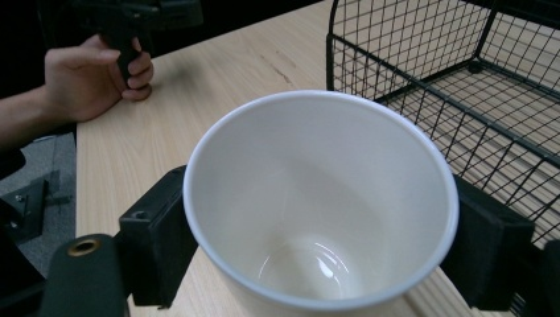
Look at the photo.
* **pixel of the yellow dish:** no yellow dish in view
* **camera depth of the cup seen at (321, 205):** 4.7 inches
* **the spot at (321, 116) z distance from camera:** 3.6 inches
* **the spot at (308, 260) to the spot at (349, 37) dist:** 15.2 inches
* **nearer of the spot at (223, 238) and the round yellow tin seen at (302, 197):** no round yellow tin visible
